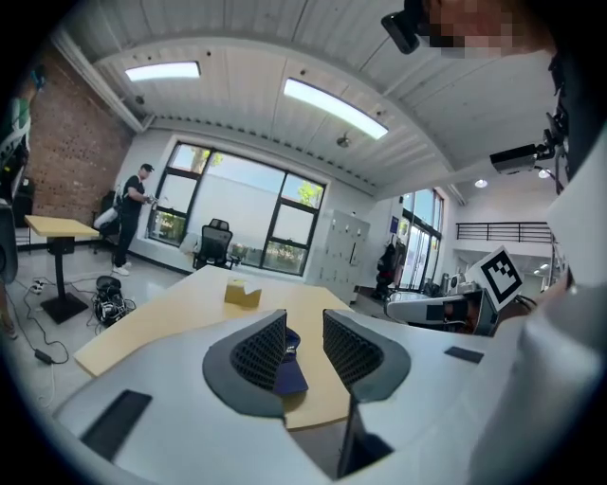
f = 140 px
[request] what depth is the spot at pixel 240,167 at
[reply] 2670mm.
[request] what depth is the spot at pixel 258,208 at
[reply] 2824mm.
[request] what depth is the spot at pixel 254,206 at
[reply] 2804mm.
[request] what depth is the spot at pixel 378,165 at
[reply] 2367mm.
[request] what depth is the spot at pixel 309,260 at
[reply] 3062mm.
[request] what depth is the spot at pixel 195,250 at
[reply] 2263mm.
